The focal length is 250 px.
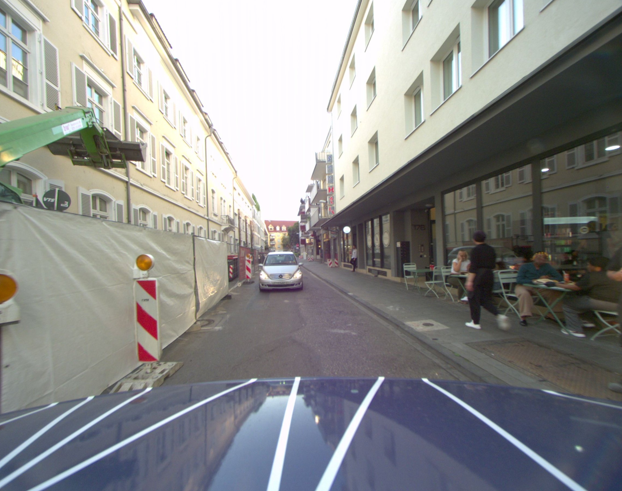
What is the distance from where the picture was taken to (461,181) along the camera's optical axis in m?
6.86

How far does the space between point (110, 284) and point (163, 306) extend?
2.36 feet

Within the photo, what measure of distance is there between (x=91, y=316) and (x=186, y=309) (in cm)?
220

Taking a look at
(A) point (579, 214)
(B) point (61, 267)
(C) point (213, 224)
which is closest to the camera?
(B) point (61, 267)

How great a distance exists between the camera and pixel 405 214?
437 inches

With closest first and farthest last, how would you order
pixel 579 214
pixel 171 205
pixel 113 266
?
1. pixel 113 266
2. pixel 579 214
3. pixel 171 205

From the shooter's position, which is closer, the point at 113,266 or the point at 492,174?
the point at 113,266

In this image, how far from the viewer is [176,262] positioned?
4209 millimetres

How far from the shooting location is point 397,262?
36.3 feet

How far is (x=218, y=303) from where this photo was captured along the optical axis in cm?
682

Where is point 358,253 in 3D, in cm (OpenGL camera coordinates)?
(302, -53, -1633)

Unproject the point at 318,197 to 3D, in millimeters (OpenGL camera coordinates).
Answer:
(655, 4967, -26010)

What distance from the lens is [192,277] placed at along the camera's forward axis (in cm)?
494

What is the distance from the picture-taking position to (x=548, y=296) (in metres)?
4.14

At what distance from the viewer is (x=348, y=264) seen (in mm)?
19082

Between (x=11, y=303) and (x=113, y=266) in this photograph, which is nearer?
(x=11, y=303)

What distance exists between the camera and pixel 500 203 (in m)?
8.63

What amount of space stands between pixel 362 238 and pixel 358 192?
2930mm

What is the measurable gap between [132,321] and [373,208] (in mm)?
10955

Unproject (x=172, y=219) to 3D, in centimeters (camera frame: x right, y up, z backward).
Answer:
(-859, 160, -1484)

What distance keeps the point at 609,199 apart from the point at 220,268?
62.4 feet

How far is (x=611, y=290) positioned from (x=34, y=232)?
510 centimetres
